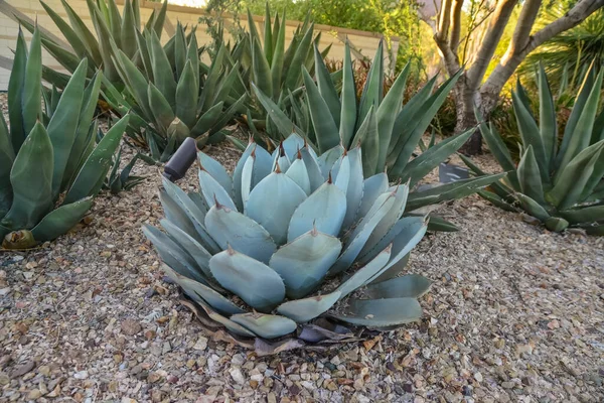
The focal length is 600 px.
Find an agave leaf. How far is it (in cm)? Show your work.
Location: (17, 94)
Endpoints: (15, 153), (19, 27)
Apparent size = sqrt((19 - 15)**2 + (153 - 27)**2) = 126 px
Real size ~ 33.6 cm
Distance = focal length * real size / apparent size = 600 * 33.6 / 126 = 160.0 cm
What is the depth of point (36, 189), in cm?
151.3
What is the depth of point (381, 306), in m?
1.353
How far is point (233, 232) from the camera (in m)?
1.256
